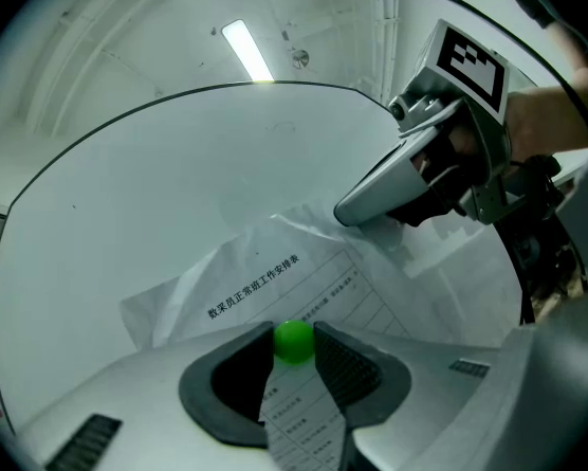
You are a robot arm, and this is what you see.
1. What's the z-distance of the point at (x=263, y=312) from the camera in millimetres? Tell me briefly.
Estimated at 101 mm.
2. Not the pixel distance, the real one: how far is the point at (x=262, y=148) from the point at (x=364, y=173) in millimetres? Tell me briefly.
136 mm or so.
3. What's the distance from my viewpoint to the point at (x=364, y=173) in millimetres? Tell me briefly.
It's 199 mm away.
4. How far does the point at (x=158, y=209) lie from the point of view of this shot in millimetres? Tell me briefly.
It's 123 mm away.
5. I want the one farther from the camera, the point at (x=394, y=287) or the point at (x=233, y=136). Tell me briefly.
The point at (x=233, y=136), it's more distant.
6. What's the depth to the point at (x=262, y=148) in millimetres? Tell me briefly.
It's roughly 184 mm from the lens.
7. Estimate how far from the lens the point at (x=313, y=285) is. [millimetres] Tell me briefly.
It's roughly 116 mm from the lens.
